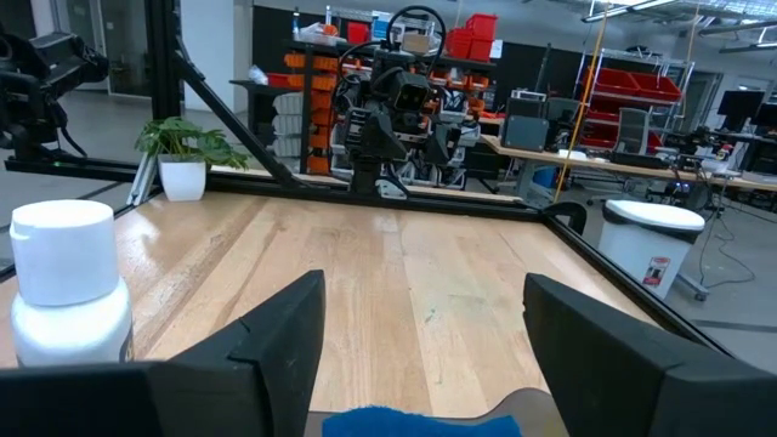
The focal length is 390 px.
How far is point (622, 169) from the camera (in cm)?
232.2
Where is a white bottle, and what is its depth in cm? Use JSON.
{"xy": [71, 313], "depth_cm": 12.8}
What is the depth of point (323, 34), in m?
2.708
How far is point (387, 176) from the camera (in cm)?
79.8
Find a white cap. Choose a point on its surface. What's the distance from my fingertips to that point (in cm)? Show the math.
Where the fingertips would meet: at (427, 290), depth: about 10.9 cm
White cap: at (63, 240), depth: about 11.9 cm
Ahead = object depth - fingertip depth = 11.9 - 10.9 = 1.0 cm
Right of the fingertips: about -11.0 cm
Down from the fingertips: about -1.3 cm
Total distance = sqrt(ahead^2 + right^2 + down^2) = sqrt(1.0^2 + (-11.0)^2 + (-1.3)^2) = 11.1 cm
